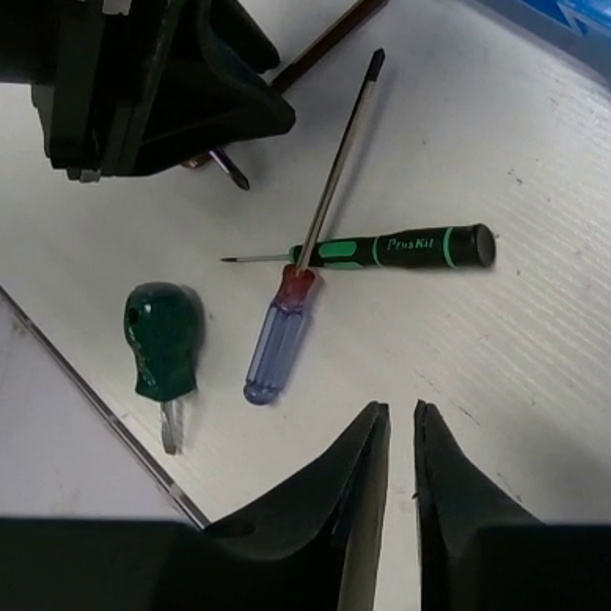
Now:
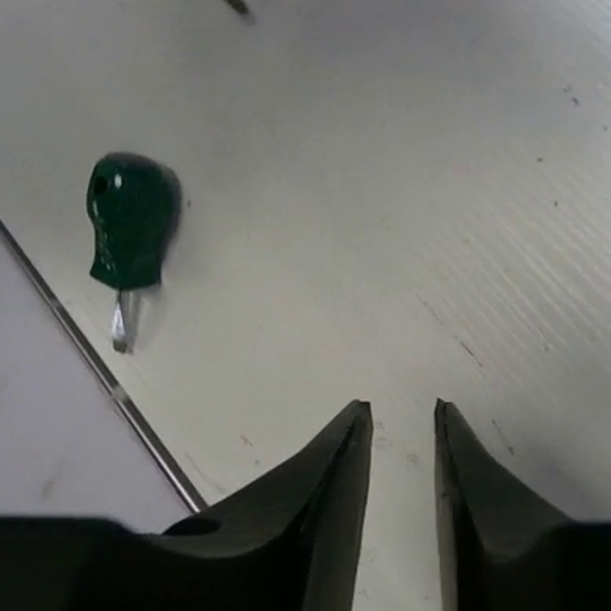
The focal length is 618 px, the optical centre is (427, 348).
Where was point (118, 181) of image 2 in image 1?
[148, 309]
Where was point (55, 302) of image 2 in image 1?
[112, 416]
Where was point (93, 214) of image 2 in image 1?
[131, 340]
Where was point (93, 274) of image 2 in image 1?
[138, 391]
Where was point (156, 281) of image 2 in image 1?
[193, 388]
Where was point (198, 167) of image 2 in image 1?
[214, 283]
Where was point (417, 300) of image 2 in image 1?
[415, 374]
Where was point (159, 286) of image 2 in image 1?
[196, 391]
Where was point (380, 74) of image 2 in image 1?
[352, 183]
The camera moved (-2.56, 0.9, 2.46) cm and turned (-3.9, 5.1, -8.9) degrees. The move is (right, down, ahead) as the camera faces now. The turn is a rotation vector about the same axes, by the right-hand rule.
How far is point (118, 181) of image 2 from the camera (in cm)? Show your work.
Same point in image 1: (148, 309)
Lens distortion: small
Corrected for the turn = (148, 309) rotated by (3.9, -5.1, 8.9) degrees = (89, 214)
Shift in y = 214 − 181 = 33 px
Pixels from centre = 214 − 348 = -134 px
Depth = (focal length × move down − pixels from centre × move ahead) / shift = (618 × 0.9 − (-134) × 2.46) / 33 = (556.2 − (-329.64)) / 33 = 885.84 / 33 = 26.8 cm
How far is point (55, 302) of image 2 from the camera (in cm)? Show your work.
Same point in image 1: (112, 416)
Lens distortion: small
Corrected for the turn = (112, 416) rotated by (3.9, -5.1, 8.9) degrees = (36, 320)
Shift in x = 36 − 55 = -19 px
Pixels from centre = 36 − 427 = -391 px
Depth = (focal length × move right − pixels from centre × move ahead) / shift = (618 × (-2.56) − (-391) × 2.46) / (-19) = (-1582.08 − (-961.86)) / (-19) = -620.22 / (-19) = 32.6 cm
